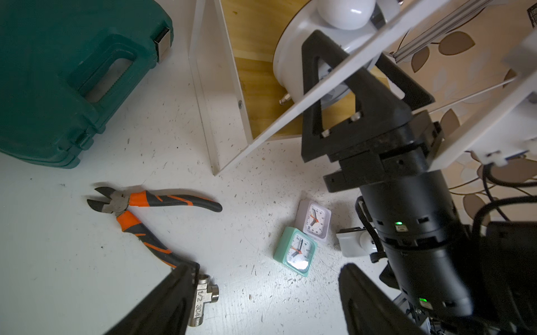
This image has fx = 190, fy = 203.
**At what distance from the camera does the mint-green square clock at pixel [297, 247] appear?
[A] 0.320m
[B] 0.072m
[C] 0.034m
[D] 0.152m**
[A]

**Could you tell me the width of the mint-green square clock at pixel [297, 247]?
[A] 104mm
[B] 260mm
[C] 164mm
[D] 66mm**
[D]

